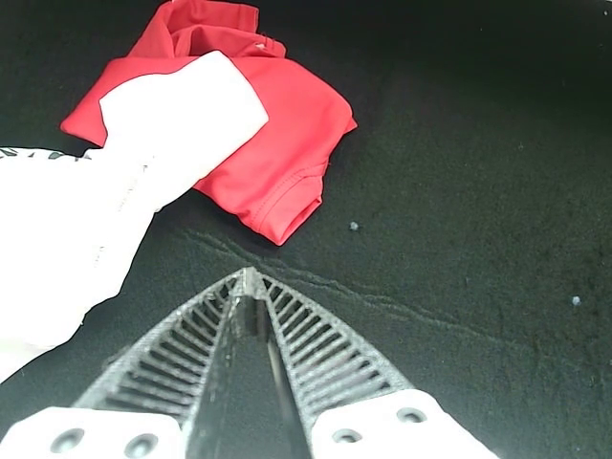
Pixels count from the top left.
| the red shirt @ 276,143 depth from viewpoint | 14 in |
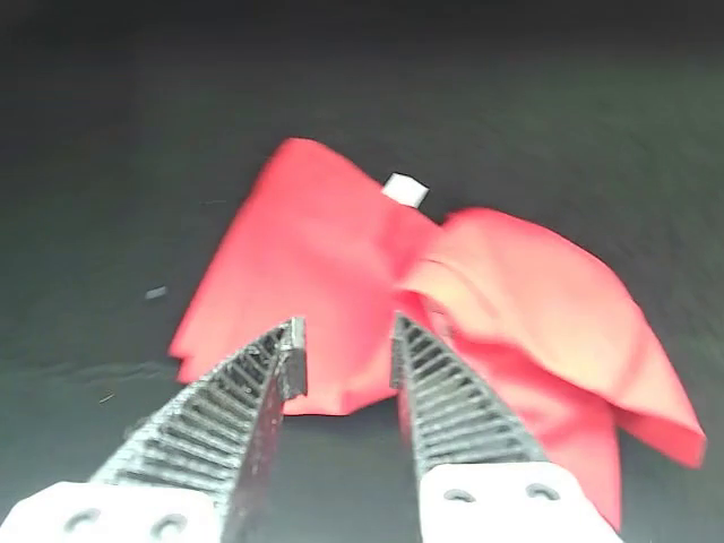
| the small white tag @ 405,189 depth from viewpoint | 13 in |
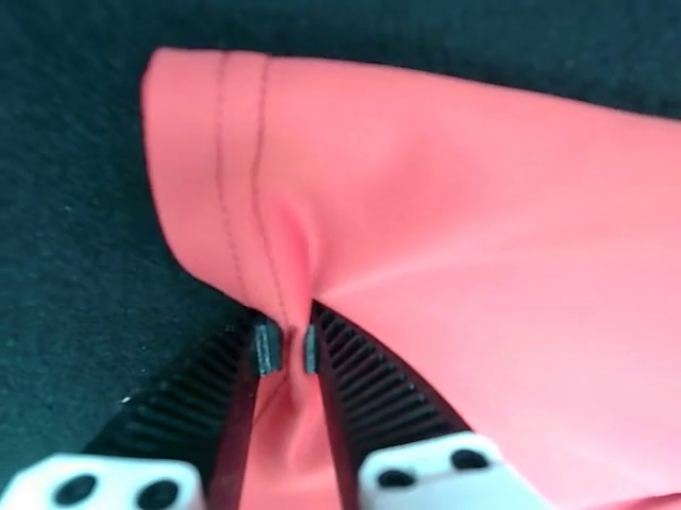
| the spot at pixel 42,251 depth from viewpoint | 5 in |
